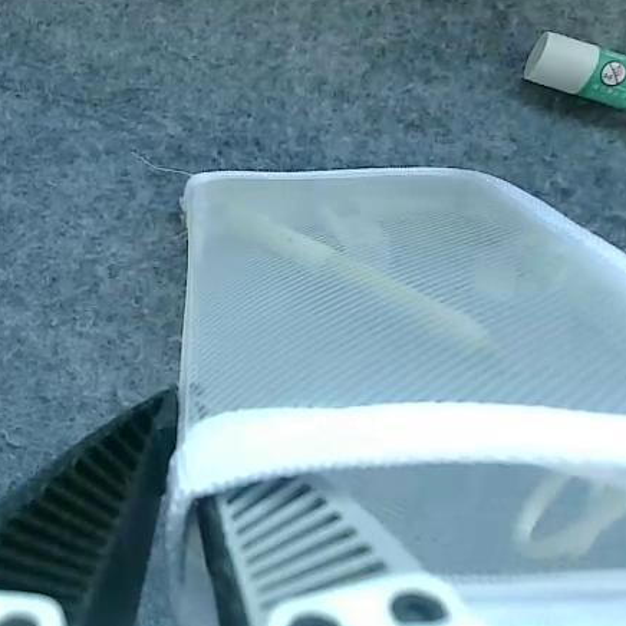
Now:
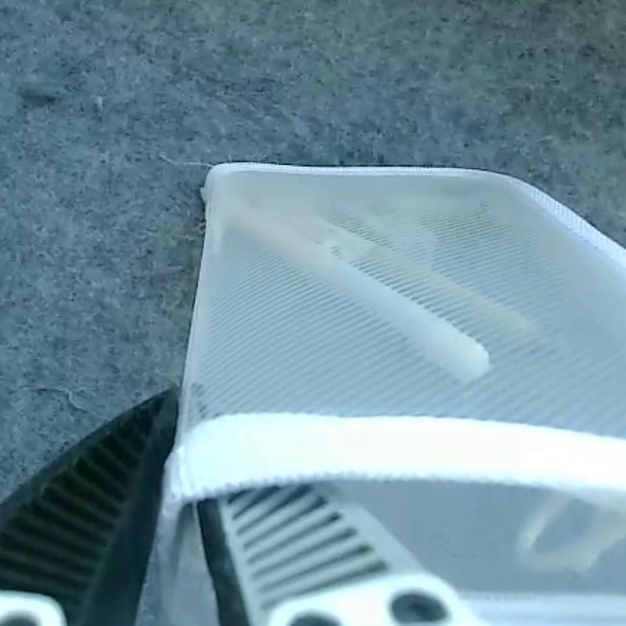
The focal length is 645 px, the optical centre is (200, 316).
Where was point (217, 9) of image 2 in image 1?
[70, 32]
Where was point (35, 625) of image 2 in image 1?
on the gripper
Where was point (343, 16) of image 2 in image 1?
[192, 13]
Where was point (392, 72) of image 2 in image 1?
[250, 56]
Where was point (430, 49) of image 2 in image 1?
[280, 27]
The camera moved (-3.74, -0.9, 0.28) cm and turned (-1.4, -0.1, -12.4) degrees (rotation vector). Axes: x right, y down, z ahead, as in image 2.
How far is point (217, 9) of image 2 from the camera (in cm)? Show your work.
Match in image 1: (70, 32)
Lens distortion: small
With the camera's turn undone = (70, 32) rotated by (1.4, 0.1, 12.4) degrees = (136, -8)
Disparity in x = 136 - 217 = -81 px
Pixels from centre = 136 - 200 = -64 px
Depth = (focal length · move right - pixels from centre · move ahead) / disparity = (645 · (-3.74) - (-64) · 0.28) / (-81) = (-2412.3 - (-17.92)) / (-81) = -2394.38 / (-81) = 29.6 cm
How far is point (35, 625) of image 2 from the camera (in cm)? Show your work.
Match in image 1: it moves with the camera, so can't triangulate
Depth ≈ 7.4 cm
